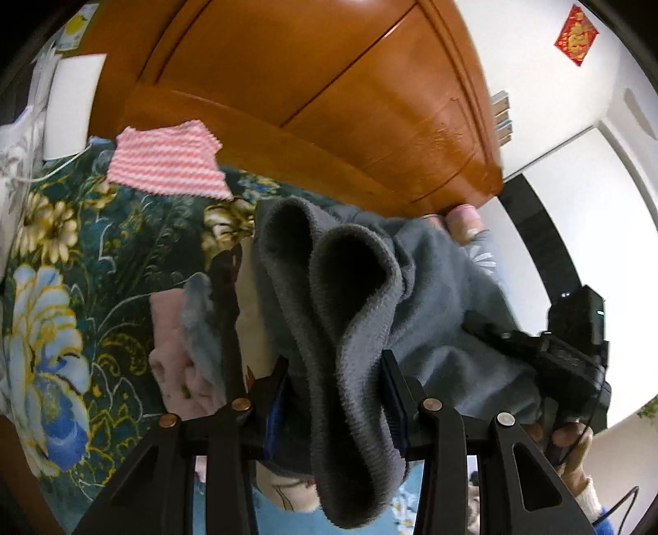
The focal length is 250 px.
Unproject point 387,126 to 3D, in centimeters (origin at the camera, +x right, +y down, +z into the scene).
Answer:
(12.6, -37.4, 48.8)

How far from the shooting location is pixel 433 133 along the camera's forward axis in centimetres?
55.4

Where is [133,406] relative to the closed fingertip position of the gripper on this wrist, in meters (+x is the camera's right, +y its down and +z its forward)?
(-0.201, 0.084, 0.044)

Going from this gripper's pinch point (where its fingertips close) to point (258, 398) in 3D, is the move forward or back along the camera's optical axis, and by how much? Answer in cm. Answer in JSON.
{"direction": "back", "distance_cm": 4.7}

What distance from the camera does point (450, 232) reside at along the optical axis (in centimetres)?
97.7

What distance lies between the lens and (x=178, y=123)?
1.027ft

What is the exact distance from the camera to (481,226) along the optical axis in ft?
3.036

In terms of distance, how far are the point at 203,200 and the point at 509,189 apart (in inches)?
67.83

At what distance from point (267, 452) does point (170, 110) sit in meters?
0.485

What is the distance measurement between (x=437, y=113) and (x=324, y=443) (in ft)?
2.284

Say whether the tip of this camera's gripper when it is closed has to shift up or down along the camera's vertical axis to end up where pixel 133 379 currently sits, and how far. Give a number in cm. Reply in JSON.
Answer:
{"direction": "down", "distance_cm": 5.9}

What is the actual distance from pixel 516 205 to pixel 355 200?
1.256 m

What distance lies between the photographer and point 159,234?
0.914 feet

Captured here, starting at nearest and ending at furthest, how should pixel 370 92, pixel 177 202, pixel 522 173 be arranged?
pixel 177 202 < pixel 370 92 < pixel 522 173

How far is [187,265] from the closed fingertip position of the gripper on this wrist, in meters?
0.265

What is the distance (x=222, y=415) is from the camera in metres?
0.070

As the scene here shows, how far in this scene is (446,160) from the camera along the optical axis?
2.242ft

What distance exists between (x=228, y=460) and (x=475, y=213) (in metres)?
1.153

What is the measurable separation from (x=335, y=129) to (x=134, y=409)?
58.0cm

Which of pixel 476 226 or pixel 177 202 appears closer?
pixel 177 202

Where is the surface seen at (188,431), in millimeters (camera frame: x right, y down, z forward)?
(-48, 48, 65)

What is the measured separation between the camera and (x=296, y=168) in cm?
53.9

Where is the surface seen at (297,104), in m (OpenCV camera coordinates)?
(-0.064, -0.340, 0.375)

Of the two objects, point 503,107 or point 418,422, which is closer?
point 418,422

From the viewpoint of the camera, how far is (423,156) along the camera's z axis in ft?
2.062

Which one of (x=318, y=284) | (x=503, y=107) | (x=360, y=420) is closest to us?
(x=360, y=420)

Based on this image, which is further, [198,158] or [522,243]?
[522,243]
